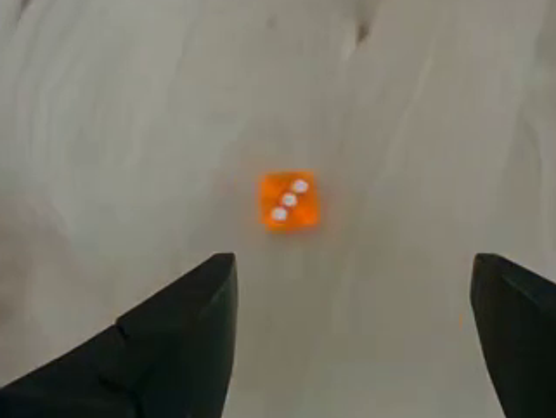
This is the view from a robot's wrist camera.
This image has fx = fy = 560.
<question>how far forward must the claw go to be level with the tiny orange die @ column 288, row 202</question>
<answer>Approx. 5.1 centimeters.</answer>
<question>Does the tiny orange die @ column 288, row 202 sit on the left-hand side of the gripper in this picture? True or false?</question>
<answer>True.</answer>
